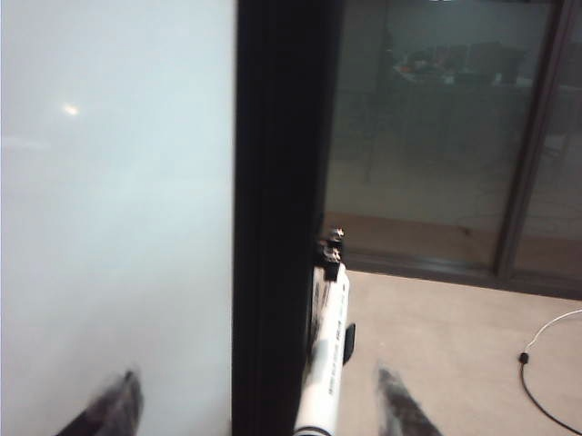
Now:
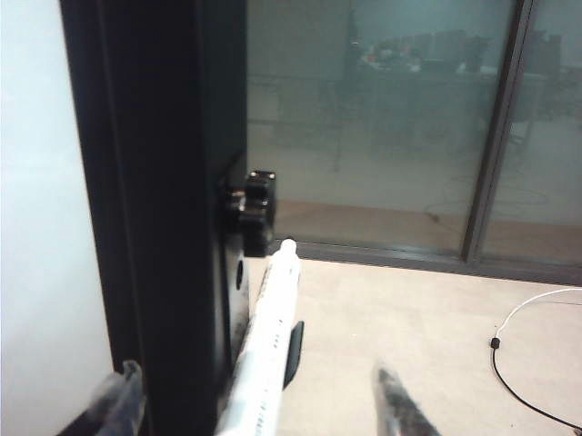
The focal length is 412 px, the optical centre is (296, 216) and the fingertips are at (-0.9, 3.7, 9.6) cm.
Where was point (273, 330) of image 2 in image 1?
[335, 327]
